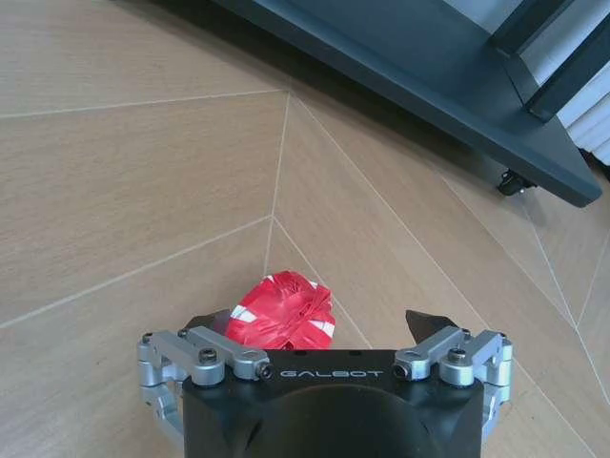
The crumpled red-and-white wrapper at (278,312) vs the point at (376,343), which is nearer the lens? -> The nearer one is the crumpled red-and-white wrapper at (278,312).
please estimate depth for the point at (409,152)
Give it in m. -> The depth is 0.492 m.
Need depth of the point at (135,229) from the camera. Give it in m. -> Looks like 0.252 m.
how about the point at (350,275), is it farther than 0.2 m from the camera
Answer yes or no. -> Yes
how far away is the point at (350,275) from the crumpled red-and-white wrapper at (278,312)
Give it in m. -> Best guess: 0.118 m.
